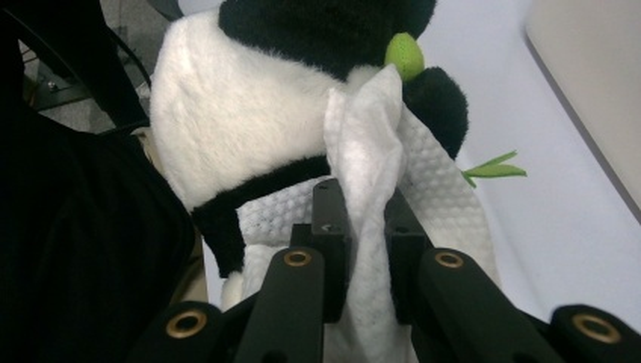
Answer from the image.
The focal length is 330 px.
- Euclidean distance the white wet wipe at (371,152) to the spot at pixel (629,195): 23.8 centimeters
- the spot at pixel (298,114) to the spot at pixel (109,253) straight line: 27.9 centimeters
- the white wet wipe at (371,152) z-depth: 9.1 centimeters
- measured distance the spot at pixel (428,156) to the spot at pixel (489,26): 26.4 centimeters
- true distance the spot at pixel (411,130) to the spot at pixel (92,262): 32.6 centimeters
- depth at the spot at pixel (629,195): 22.3 centimeters
